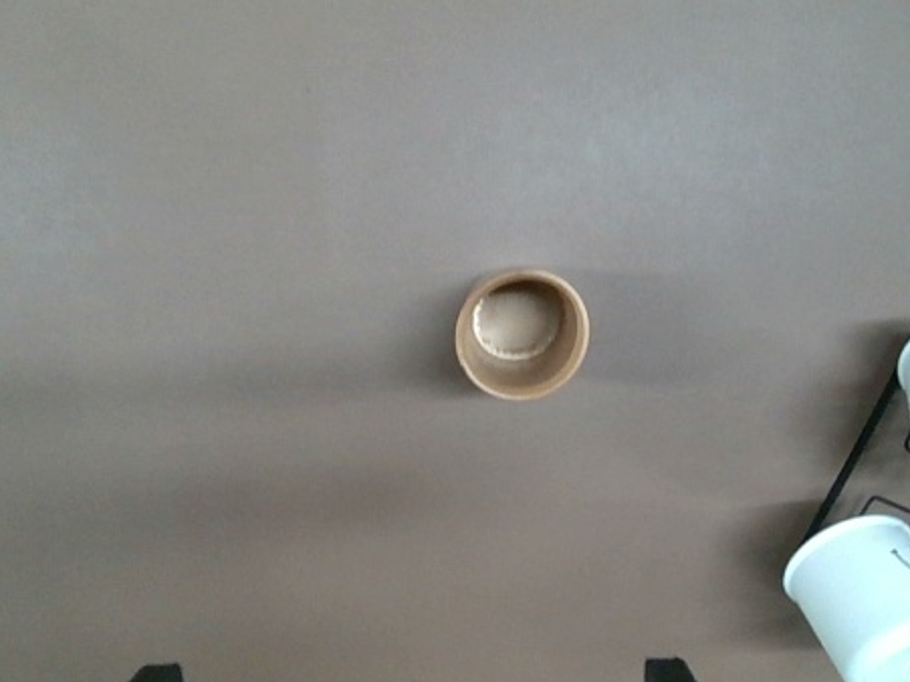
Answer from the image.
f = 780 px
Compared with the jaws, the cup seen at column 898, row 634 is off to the right.
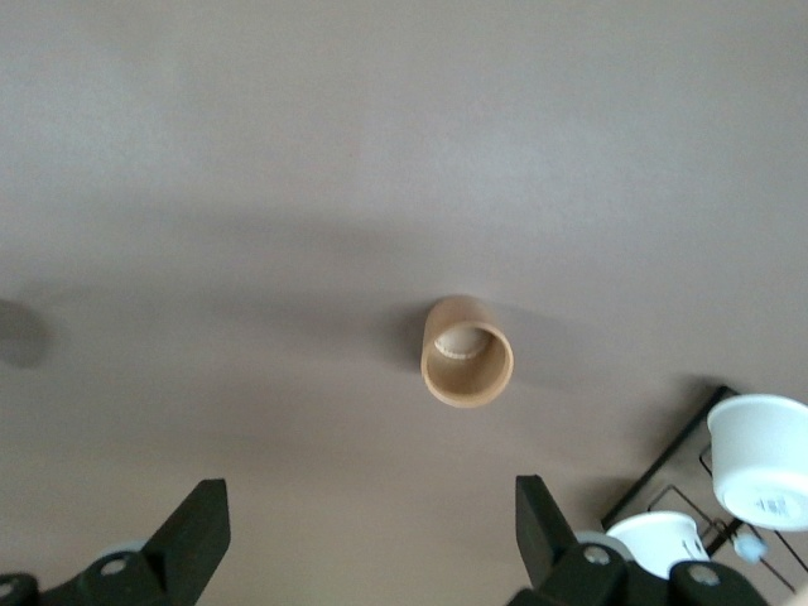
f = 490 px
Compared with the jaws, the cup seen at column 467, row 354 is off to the right.
